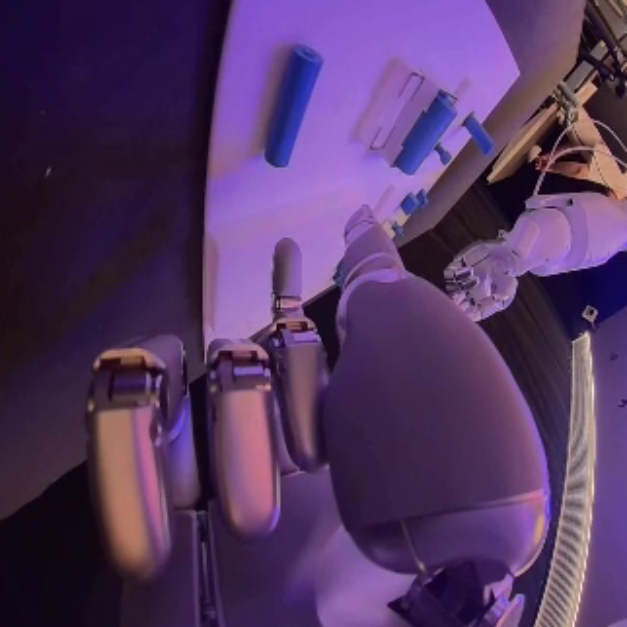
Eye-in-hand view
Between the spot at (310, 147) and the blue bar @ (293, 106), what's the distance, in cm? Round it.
about 5 cm

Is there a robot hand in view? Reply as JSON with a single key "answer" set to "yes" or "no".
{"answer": "yes"}

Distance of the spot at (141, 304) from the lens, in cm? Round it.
about 16 cm

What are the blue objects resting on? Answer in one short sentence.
The blue objects are on a white table.

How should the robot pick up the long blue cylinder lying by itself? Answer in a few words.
Grip it around its middle.

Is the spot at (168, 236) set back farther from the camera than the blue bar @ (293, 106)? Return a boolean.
true

